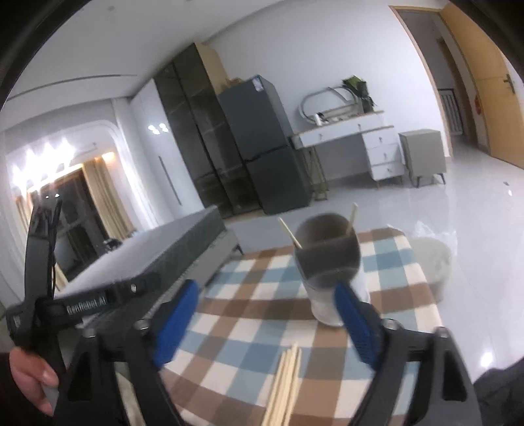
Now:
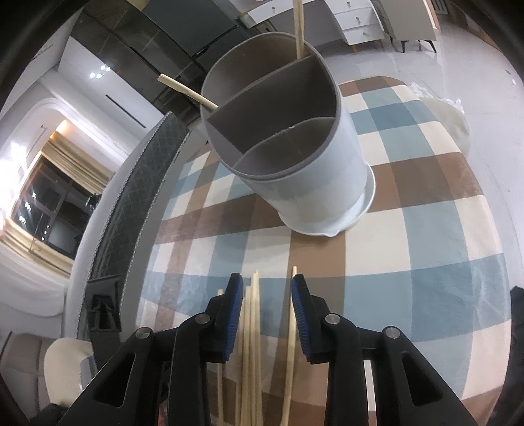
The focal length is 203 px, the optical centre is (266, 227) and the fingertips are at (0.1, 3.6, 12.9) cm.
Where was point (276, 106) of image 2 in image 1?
[331, 256]
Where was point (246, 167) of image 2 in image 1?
[312, 282]
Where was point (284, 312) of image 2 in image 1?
[310, 365]
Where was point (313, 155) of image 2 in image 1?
[342, 284]
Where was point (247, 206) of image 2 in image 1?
[288, 305]
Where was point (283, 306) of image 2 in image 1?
[308, 363]
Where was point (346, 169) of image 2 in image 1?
[357, 294]
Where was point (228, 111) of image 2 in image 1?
[308, 254]
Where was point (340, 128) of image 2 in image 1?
[358, 274]
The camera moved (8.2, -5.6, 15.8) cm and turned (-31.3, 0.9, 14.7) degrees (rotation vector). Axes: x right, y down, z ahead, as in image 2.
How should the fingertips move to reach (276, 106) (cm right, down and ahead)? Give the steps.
Match in image 1: (331, 256)
Lens distortion: too large to triangulate
Estimated depth ≈ 14.5 cm
Right of the camera ≈ 0.8 cm
Down from the camera ≈ -10.0 cm
From the fingertips = (right, down, depth) − fingertips = (0.8, -10.0, 14.5) − (0.1, 3.6, 12.9) = (0.7, -13.6, 1.6) cm
Would the fingertips close on that exact spot? no
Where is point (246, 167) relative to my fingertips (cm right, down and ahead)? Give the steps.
Match in image 1: (312, 282)
Lens distortion: too large to triangulate
Estimated depth ≈ 14.6 cm
Right of the camera ≈ -1.5 cm
Down from the camera ≈ -4.5 cm
From the fingertips = (right, down, depth) − fingertips = (-1.5, -4.5, 14.6) − (0.1, 3.6, 12.9) = (-1.6, -8.1, 1.7) cm
Would the fingertips close on that exact spot? no
